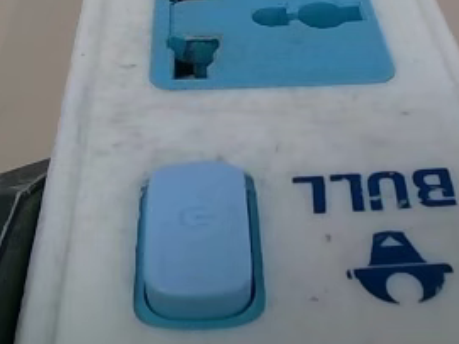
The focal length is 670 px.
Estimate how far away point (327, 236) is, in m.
0.069
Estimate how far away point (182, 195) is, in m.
0.071
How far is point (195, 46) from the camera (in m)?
0.093
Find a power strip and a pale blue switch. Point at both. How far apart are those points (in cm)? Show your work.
Power strip: at (278, 146), depth ≈ 7.7 cm
Pale blue switch: at (195, 251), depth ≈ 6.6 cm
Gap in the image plane ≈ 1.3 cm
Depth gap = 7.7 − 6.6 = 1.1 cm
Distance = √(gap in the image plane² + depth gap²) = √(1.3² + 1.1²) = 1.7 cm
